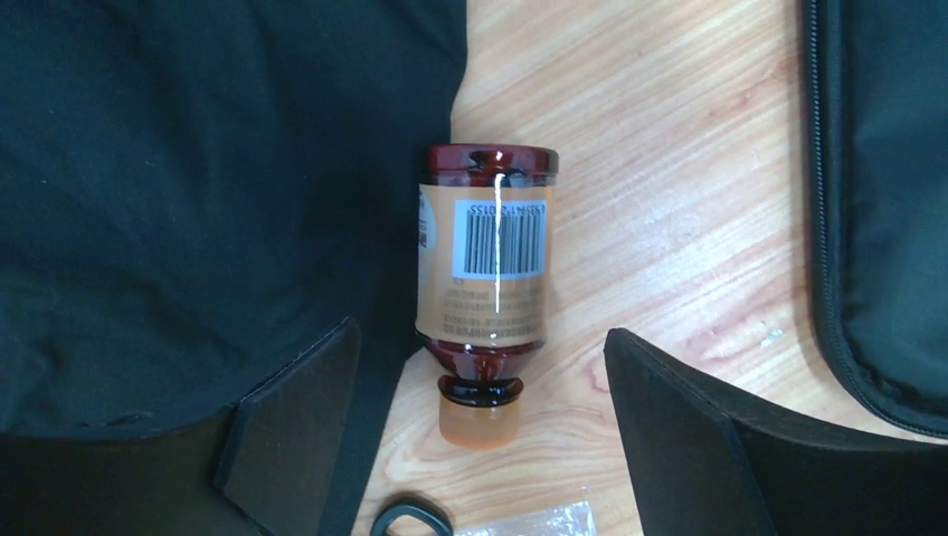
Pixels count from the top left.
**The black cloth at (221, 125) stays put; if you carried the brown bottle there, would you move it right or left across the image?**
Left.

**In the direction the gripper is pointing, would moving 20 mm leave the fingertips short of the black cloth at (221, 125)? Reply YES or NO.**
YES.

**If the gripper moves 9 mm straight forward, do its fingertips overshoot the position level with the brown bottle? Reply YES or NO.**
NO.

